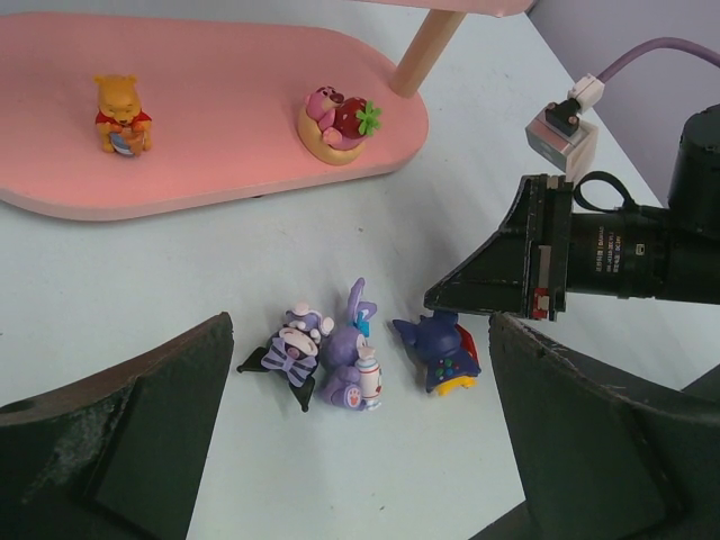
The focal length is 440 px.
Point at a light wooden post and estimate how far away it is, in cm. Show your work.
Position in the image: (441, 23)
Edges: (412, 42), (438, 58)
Size in the image = √((438 - 412)² + (58 - 42)²) = 31 px
Actual size ≈ 2.9 cm
Depth = focal length · actual size / size in the image = 440 · 2.9 / 31 = 41.2 cm
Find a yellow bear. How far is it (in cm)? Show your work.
Position in the image: (120, 115)
Edges: (122, 75), (124, 153)
Size in the image = √((124 - 122)² + (153 - 75)²) = 78 px
Actual size ≈ 4.6 cm
Depth = focal length · actual size / size in the image = 440 · 4.6 / 78 = 25.9 cm
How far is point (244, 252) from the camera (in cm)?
32.7
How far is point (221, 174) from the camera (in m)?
0.315
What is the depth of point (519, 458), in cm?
12.2
